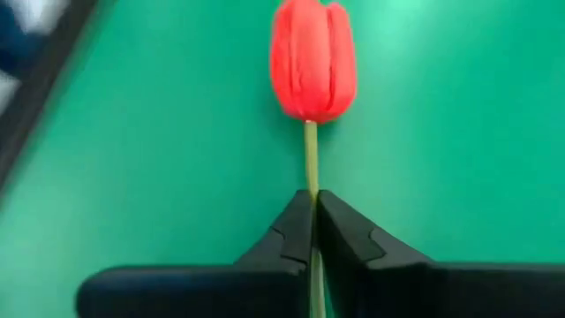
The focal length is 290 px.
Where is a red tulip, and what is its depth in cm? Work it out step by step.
Pixel: (312, 51)
Opposite edges: (270, 61), (354, 61)
Size in the image = 354 - 270 = 84 px
True size ~ 3.1 cm
Depth = focal length * true size / size in the image = 290 * 3.1 / 84 = 10.7 cm
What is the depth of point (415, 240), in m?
0.113
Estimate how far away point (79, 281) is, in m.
0.105
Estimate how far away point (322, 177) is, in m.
0.119
